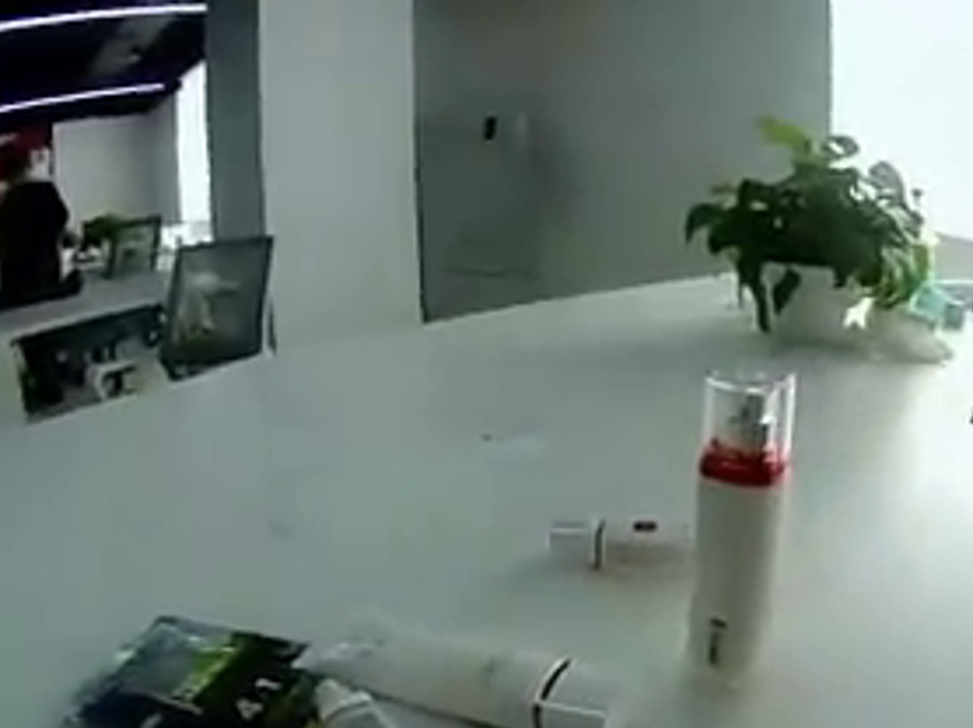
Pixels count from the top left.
- If the small tube near (617, 544) were slid straight toward the potted plant near (820, 225), would it move left or right across the image?
- Right
- Which side of the white pump bottle near (740, 512) would I tap, right or left as seen in the image, to move it closer to the large white tube near (488, 677)?
- Right
- In the camera's view, which way would the small tube near (617, 544) need to slide to line up with the dark green packet near (204, 698): left or right?
- Left
- A crop window starts centred on the image; to move it farther from the potted plant near (820, 225), should it slide left or right?
- Left
- As the camera sees it, on which side, left or right, is the dark green packet near (204, 698) free to be touched without a sideways swipe also catching the large white tube near (488, 677)?
- Left
- Pulled directly away from the camera, would the potted plant near (820, 225) lead the way ahead of the small tube near (617, 544)?
- Yes
